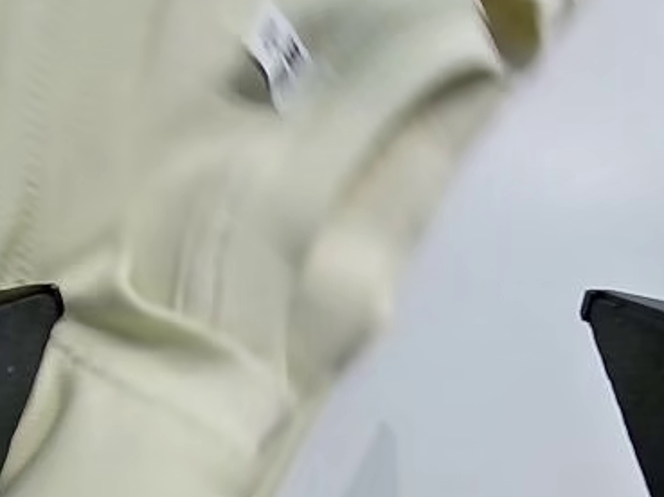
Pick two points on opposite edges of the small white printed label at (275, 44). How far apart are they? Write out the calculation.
Actual size: about 1.8 cm
Edges: (259, 10), (294, 85)
Apparent size = sqrt((294 - 259)^2 + (85 - 10)^2) = 83 px
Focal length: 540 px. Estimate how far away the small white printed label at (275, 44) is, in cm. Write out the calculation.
Distance = focal length * actual size / apparent size = 540 * 1.8 / 83 = 11.7 cm
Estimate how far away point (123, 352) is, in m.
0.097
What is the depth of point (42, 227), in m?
0.096
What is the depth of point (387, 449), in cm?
13.8
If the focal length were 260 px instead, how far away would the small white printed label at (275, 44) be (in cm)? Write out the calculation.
Distance = focal length * actual size / apparent size = 260 * 1.8 / 83 = 5.6 cm
